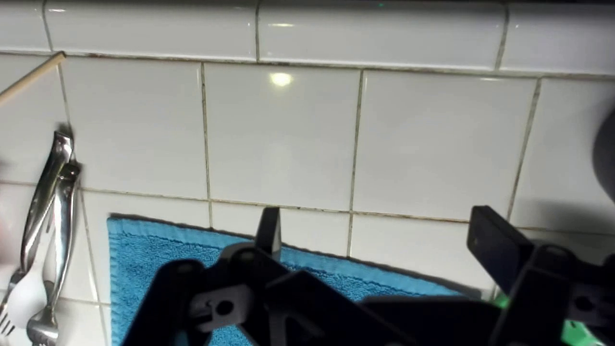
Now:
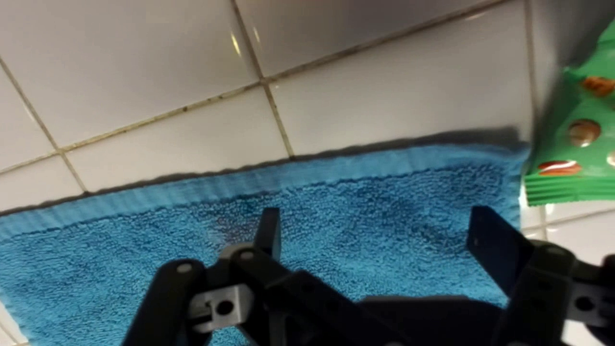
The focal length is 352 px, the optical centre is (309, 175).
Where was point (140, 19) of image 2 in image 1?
[298, 157]
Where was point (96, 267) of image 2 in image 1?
hidden
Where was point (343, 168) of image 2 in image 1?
[376, 276]
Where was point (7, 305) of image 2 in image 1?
[113, 275]
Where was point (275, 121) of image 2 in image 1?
[348, 234]
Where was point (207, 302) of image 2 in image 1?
on the gripper
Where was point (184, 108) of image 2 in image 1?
[298, 208]
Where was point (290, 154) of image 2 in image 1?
[347, 255]
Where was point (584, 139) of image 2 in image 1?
hidden
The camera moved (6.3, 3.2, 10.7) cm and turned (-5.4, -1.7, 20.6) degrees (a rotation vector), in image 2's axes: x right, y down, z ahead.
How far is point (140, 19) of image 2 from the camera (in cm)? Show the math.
Same point in image 1: (298, 157)
Lens distortion: small
With the camera's turn undone = (298, 157) rotated by (5.4, 1.7, -20.6) degrees = (297, 127)
Disparity in x = 297 - 140 = 157 px
Pixels from centre = 297 - 309 = -12 px
Depth = (focal length * move right - pixels from centre * move ahead) / disparity = (352 * 6.3 - (-12) * 10.7) / 157 = (2217.6 - (-128.4)) / 157 = 2346 / 157 = 14.9 cm
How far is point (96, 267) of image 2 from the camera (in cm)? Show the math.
Same point in image 1: hidden, so can't triangulate
Depth by eye: about 20.7 cm
